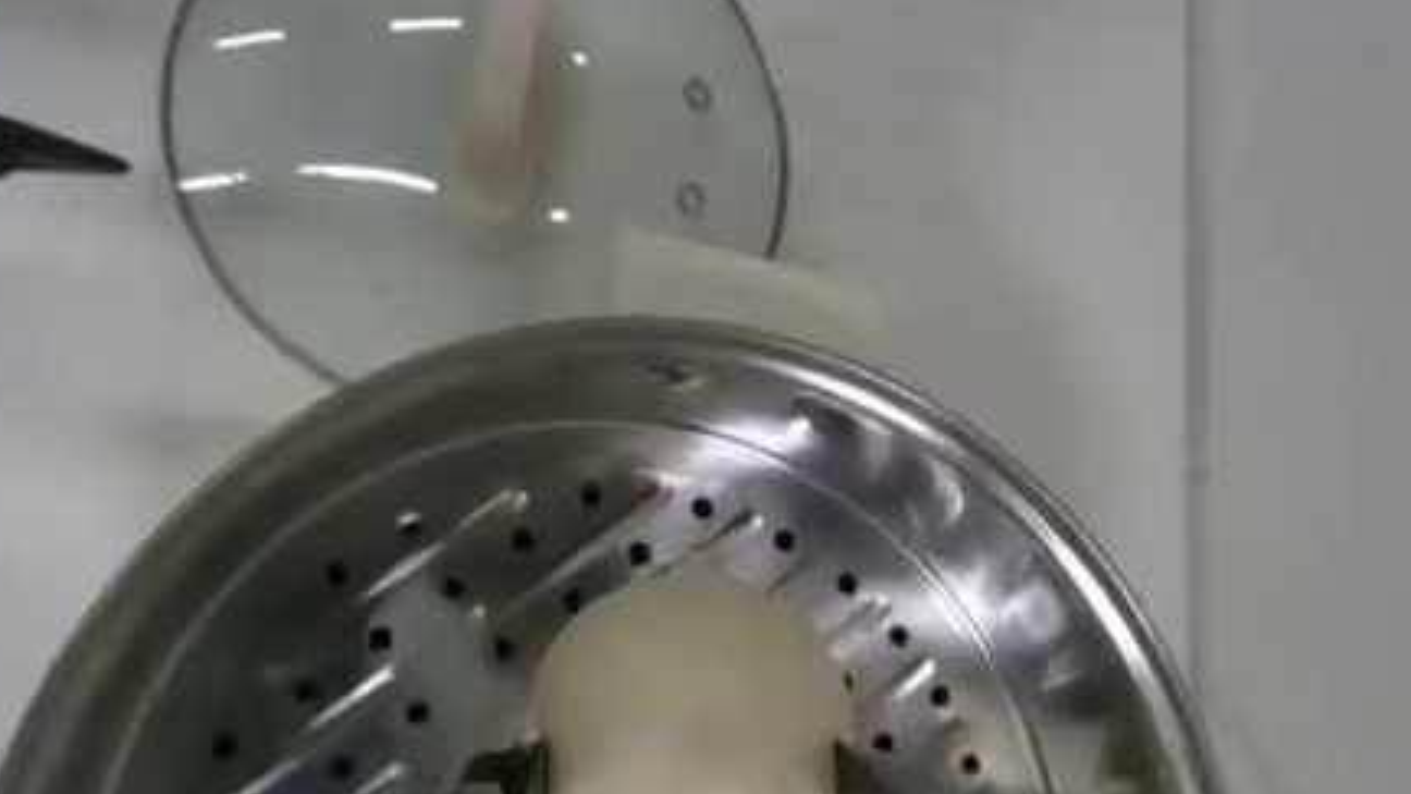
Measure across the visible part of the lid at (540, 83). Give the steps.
True size ≈ 27.8 cm
Opposite edges: (173, 177), (749, 30)
Apparent size = √((749 - 173)² + (177 - 30)²) = 594 px
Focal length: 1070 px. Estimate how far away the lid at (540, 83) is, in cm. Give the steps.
Depth = focal length · true size / apparent size = 1070 · 27.8 / 594 = 50.1 cm
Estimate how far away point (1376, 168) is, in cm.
55.6
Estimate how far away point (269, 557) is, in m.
0.277
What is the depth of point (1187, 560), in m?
0.532
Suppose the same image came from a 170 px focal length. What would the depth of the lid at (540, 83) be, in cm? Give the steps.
Depth = focal length · true size / apparent size = 170 · 27.8 / 594 = 8.0 cm
